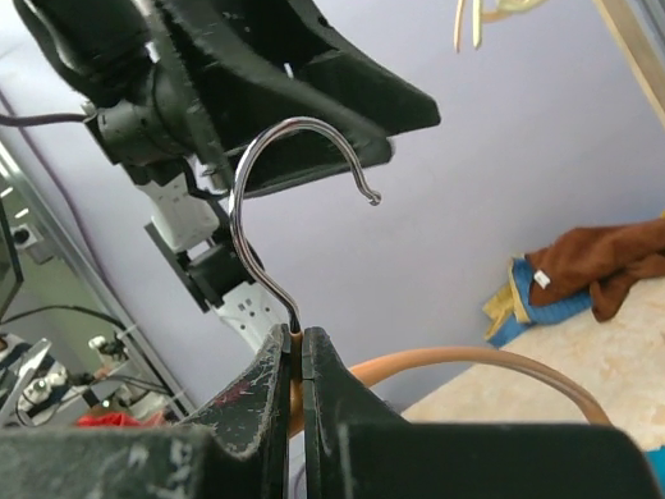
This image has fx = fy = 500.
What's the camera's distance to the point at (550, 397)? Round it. The distance from the camera to the point at (550, 397) is 0.63 m.
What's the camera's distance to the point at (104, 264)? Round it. The distance from the camera to the point at (104, 264) is 0.82 m.
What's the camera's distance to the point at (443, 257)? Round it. The distance from the camera to the point at (443, 257) is 0.87 m.
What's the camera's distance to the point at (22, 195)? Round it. The distance from the camera to the point at (22, 195) is 0.80 m.
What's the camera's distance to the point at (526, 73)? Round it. The distance from the camera to the point at (526, 73) is 0.85 m.
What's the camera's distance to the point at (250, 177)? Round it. The distance from the camera to the point at (250, 177) is 0.25 m.
